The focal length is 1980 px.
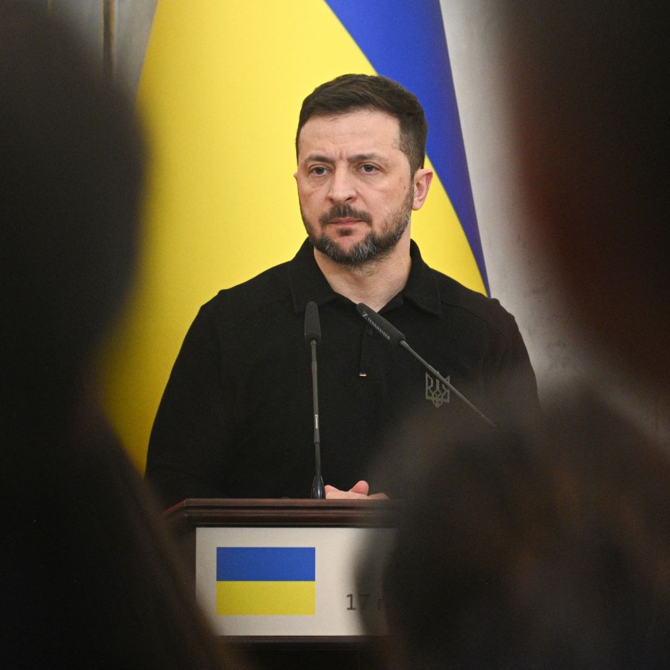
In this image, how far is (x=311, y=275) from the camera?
17.8ft

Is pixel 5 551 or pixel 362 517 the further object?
pixel 362 517

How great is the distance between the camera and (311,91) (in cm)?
546

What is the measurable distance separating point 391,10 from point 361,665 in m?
3.04

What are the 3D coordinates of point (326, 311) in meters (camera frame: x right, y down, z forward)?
(-0.02, -0.06, 5.35)

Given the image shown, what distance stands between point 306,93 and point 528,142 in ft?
2.11

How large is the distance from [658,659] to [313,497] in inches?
112

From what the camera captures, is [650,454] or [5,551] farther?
[650,454]

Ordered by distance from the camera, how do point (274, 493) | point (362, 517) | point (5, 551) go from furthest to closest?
point (274, 493), point (362, 517), point (5, 551)

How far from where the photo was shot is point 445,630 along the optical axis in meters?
1.23

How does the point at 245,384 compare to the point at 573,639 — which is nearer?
the point at 573,639

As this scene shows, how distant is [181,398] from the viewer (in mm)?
5109

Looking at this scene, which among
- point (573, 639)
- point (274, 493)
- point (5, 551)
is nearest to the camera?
point (5, 551)

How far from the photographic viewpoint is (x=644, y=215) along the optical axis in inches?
218

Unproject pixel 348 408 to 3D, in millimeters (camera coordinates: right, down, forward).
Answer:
(34, 189, 5105)

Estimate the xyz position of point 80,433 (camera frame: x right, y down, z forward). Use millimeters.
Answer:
(-76, 29, 593)

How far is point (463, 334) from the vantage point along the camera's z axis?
5359mm

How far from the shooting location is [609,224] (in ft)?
18.1

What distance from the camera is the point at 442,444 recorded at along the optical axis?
1550 millimetres

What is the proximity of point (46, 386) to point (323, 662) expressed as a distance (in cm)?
277

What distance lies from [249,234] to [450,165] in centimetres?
62

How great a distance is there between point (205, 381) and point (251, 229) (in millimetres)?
471

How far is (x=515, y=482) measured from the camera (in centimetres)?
121
